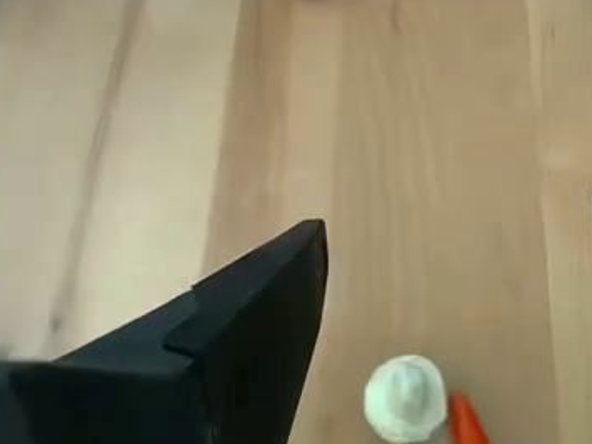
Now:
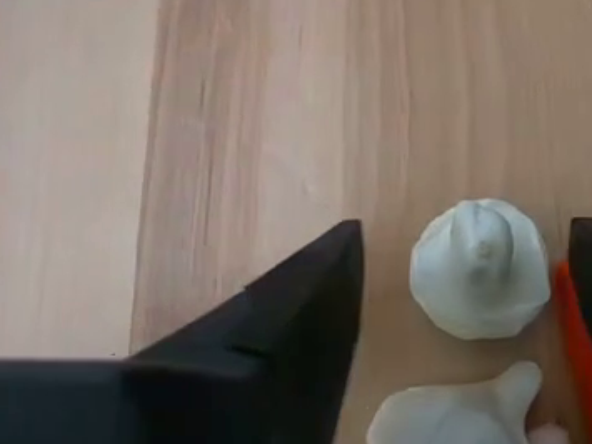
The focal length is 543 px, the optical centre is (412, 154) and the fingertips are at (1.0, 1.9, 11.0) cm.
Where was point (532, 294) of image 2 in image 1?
[438, 415]
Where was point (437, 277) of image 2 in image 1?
[383, 406]
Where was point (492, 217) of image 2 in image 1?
[416, 369]
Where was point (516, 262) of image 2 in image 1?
[430, 397]
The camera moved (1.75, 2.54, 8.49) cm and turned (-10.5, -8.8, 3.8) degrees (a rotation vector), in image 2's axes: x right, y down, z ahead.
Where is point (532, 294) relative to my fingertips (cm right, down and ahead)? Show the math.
Same point in image 1: (438, 415)
Lens distortion: small
Corrected for the turn = (438, 415) rotated by (10.5, 8.8, -3.8) degrees = (532, 300)
Parallax in y = 300 − 294 = 6 px, too small to triangulate
Depth by eye ≈ 11.4 cm
Right of the camera = (x − centre x) × depth / focal length = (532 − 412) × 11.4 / 543 = 2.5 cm
Down from the camera = (y − centre y) × depth / focal length = (294 − 154) × 11.4 / 543 = 2.9 cm
From the fingertips = (right, down, depth) − fingertips = (2.5, 2.9, 11.4) − (1.0, 1.9, 11.0) = (1.5, 1.0, 0.4) cm
Would the fingertips close on that exact spot? maybe
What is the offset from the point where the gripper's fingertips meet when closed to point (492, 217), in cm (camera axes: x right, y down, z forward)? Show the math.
Same point in image 1: (416, 369)
Lens distortion: small
Corrected for the turn = (416, 369) rotated by (10.5, 8.8, -3.8) degrees = (508, 259)
Parallax in y = 259 − 217 = 42 px
Pixels from centre = 259 − 154 = 105 px
Depth = (focal length × move down − pixels from centre × move ahead) / parallax = (543 × 2.54 − 105 × 8.49) / 42 = (1379.22 − 891.45) / 42 = 487.77 / 42 = 11.6 cm
Right of the camera = (x − centre x) × depth / focal length = (492 − 412) × 11.6 / 543 = 1.7 cm
Down from the camera = (y − centre y) × depth / focal length = (217 − 154) × 11.6 / 543 = 1.3 cm
From the fingertips = (right, down, depth) − fingertips = (1.7, 1.3, 11.6) − (1.0, 1.9, 11.0) = (0.7, -0.6, 0.6) cm
Would the fingertips close on that exact spot? maybe
